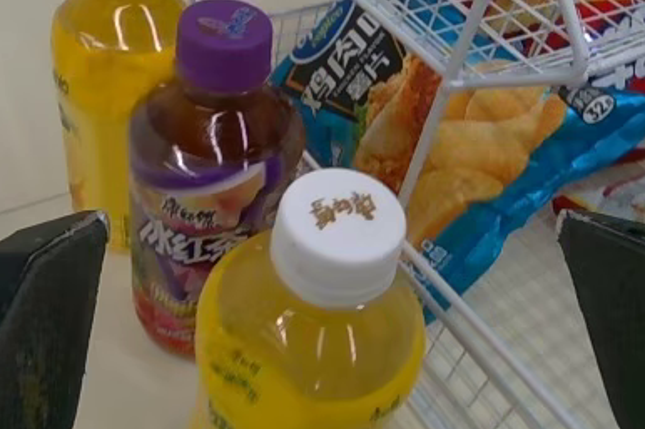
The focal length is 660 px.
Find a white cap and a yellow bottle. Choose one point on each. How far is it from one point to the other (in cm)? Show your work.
White cap: at (340, 221), depth: about 15.3 cm
Yellow bottle: at (311, 321), depth: about 15.8 cm
Gap across the image: about 2.5 cm
Depth gap = 15.8 - 15.3 = 0.5 cm
Total distance = sqrt(gap across the image^2 + depth gap^2) = sqrt(2.5^2 + 0.5^2) = 2.5 cm
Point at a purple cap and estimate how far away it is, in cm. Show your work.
Pixel: (226, 34)
Opposite edges: (178, 42), (271, 50)
Apparent size = sqrt((271 - 178)^2 + (50 - 42)^2) = 93 px
Physical size: about 2.8 cm
Depth = focal length * physical size / apparent size = 660 * 2.8 / 93 = 19.9 cm
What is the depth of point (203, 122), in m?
0.21
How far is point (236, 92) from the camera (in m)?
0.20
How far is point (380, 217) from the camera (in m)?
0.15
